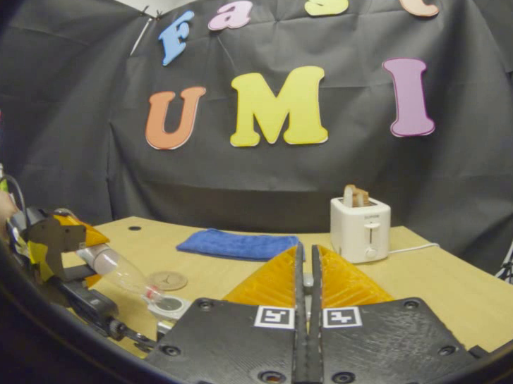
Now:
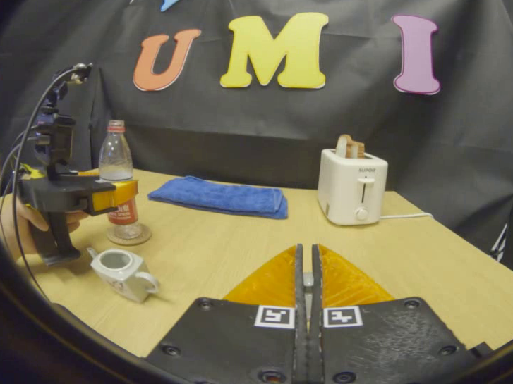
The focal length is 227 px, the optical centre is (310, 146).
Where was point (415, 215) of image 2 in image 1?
[422, 247]
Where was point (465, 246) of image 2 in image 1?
[467, 268]
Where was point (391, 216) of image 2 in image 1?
[399, 250]
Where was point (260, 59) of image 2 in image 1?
[265, 118]
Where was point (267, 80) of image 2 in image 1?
[274, 138]
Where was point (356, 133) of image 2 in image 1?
[361, 181]
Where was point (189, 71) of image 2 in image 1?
[199, 130]
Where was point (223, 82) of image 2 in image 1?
[233, 142]
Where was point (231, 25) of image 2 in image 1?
[234, 83]
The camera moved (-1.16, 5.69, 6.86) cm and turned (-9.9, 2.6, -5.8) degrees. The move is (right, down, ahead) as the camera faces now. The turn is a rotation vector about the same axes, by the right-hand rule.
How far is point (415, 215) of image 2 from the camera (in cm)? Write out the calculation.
Match in image 1: (422, 247)
Lens distortion: too large to triangulate
Depth by eye ≈ 51.4 cm
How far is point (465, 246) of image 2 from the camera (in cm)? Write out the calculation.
Match in image 1: (467, 268)
Lens distortion: too large to triangulate
Depth by eye ≈ 33.5 cm
